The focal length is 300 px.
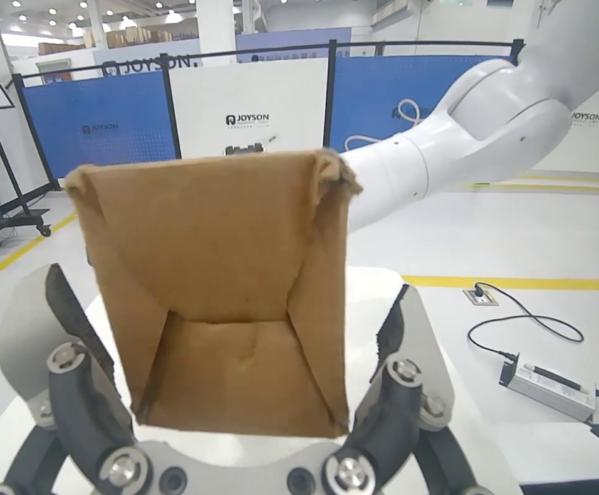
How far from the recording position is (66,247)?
6.027 ft

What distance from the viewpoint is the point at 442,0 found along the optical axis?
5.474 m

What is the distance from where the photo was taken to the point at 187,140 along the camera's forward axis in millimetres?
2771

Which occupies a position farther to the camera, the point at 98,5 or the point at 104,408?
the point at 98,5

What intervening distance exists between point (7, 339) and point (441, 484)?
113 mm

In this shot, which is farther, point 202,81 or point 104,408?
point 202,81

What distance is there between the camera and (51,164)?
279.2cm

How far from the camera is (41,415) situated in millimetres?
62

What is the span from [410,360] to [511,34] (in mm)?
6595

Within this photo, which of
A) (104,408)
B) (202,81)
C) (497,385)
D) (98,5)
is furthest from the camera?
(98,5)

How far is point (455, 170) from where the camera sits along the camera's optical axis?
14.00 inches

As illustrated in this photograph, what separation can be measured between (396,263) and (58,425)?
6.277 ft

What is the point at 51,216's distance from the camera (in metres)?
2.309

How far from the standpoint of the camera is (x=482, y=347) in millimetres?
1303

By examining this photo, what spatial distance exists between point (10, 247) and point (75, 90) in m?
1.624

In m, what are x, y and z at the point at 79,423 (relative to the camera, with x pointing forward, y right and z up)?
(0.054, -0.048, -0.039)

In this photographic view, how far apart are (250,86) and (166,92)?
0.755 metres

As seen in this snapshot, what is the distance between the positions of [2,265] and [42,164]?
1742 mm

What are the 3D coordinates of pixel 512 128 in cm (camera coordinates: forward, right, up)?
(33.3, 20.8, 11.6)

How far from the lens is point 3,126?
7.340 feet

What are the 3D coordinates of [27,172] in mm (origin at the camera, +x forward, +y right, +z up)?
(2543, -2684, 778)

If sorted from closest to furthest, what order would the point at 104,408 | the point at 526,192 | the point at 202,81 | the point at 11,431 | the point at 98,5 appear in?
the point at 104,408 < the point at 11,431 < the point at 202,81 < the point at 526,192 < the point at 98,5

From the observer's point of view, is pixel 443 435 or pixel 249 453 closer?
pixel 443 435
